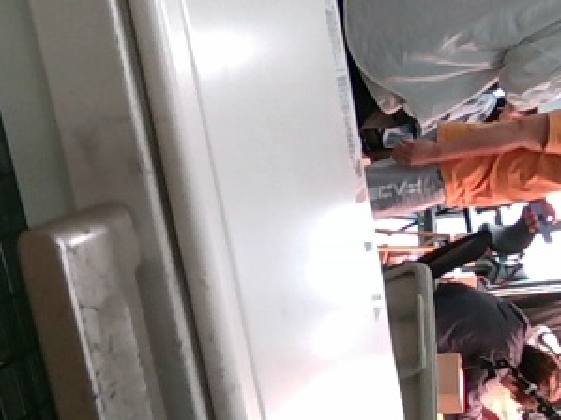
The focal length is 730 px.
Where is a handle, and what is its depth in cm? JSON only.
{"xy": [87, 340], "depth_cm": 14.6}
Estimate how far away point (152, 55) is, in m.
0.157
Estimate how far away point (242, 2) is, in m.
0.203
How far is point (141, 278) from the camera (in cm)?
16.4
